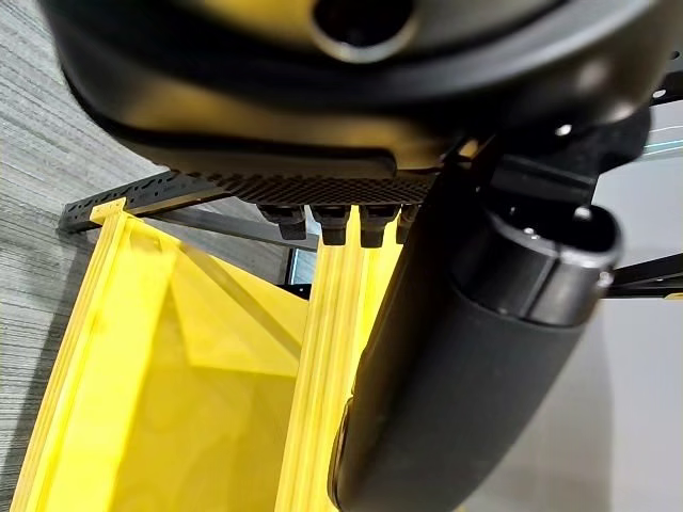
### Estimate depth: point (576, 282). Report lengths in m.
0.054 m.

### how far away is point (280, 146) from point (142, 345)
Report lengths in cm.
52.0 cm.

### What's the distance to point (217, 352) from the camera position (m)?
0.555 m.

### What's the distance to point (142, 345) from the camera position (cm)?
46.4 cm.

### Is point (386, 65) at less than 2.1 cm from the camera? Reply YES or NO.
NO.

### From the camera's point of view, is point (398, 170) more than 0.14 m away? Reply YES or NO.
NO.

